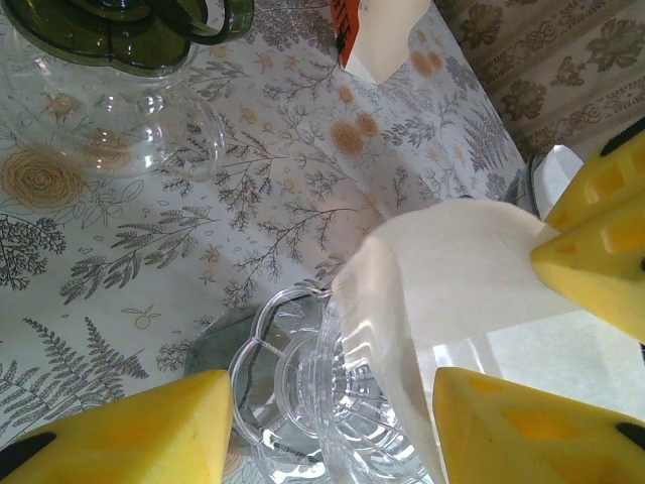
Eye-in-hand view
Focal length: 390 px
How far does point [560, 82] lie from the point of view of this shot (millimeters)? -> 600 millimeters
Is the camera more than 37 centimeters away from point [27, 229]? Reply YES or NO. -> NO
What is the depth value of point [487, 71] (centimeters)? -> 66.0 centimeters
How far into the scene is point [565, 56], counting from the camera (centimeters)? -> 58.2 centimeters
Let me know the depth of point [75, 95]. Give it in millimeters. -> 257 millimeters
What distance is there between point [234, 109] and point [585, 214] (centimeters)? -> 28.3 centimeters
